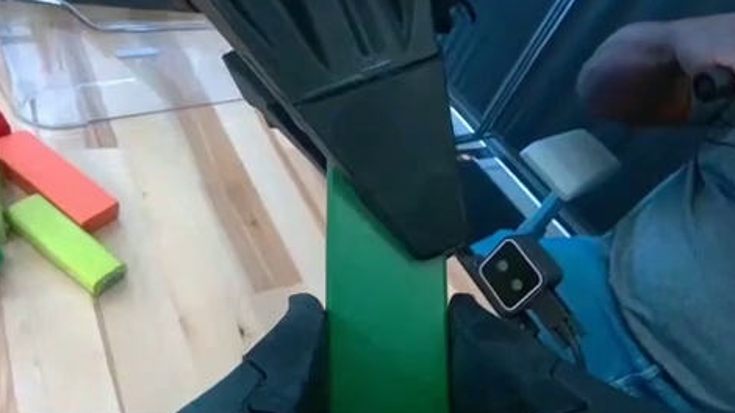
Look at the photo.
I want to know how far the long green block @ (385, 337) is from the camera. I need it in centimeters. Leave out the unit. 9.4
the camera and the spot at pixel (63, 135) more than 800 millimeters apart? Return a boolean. false
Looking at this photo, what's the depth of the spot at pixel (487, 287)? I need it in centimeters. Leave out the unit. 40.1
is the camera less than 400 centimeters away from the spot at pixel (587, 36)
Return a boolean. true
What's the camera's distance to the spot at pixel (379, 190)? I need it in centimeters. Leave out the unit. 9.2
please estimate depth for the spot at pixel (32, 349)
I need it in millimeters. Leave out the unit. 250
